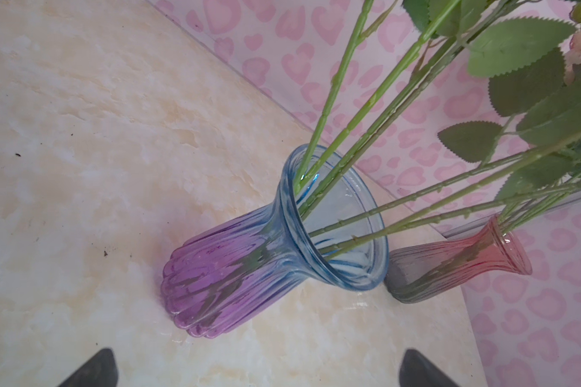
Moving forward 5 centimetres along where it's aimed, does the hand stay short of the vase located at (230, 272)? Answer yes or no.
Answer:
Yes.
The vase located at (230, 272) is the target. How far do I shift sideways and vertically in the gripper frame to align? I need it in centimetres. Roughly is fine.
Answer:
Left: 2 centimetres, down: 7 centimetres.
